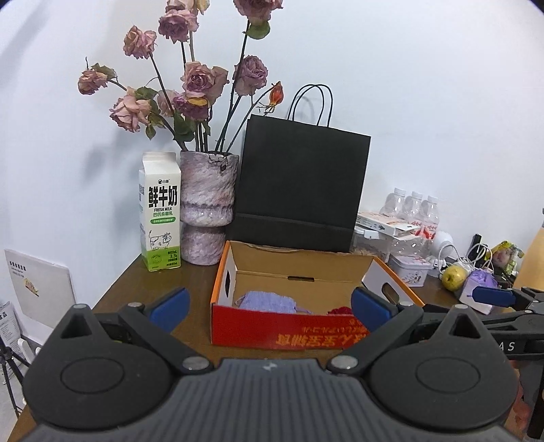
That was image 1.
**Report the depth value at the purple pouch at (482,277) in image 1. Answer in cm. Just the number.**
45.3

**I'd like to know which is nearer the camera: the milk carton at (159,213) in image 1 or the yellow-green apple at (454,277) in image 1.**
milk carton

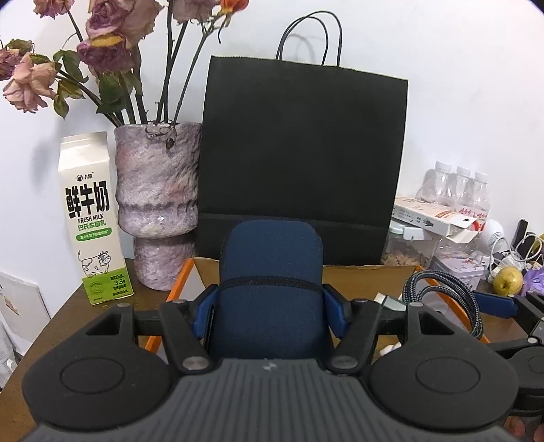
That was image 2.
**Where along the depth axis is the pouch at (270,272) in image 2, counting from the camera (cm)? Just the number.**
13.7

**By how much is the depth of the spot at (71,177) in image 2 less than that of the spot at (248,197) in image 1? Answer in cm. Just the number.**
27.2

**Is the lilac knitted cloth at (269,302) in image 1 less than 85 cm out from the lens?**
yes

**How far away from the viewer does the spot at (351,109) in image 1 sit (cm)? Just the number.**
56.3

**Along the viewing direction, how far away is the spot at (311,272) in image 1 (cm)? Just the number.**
53.8

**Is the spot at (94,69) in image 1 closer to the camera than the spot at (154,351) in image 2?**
no

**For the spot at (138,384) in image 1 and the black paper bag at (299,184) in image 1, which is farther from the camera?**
black paper bag at (299,184) in image 1

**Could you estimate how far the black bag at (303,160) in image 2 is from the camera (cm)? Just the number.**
29.4

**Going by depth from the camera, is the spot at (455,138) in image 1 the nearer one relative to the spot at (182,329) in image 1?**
no

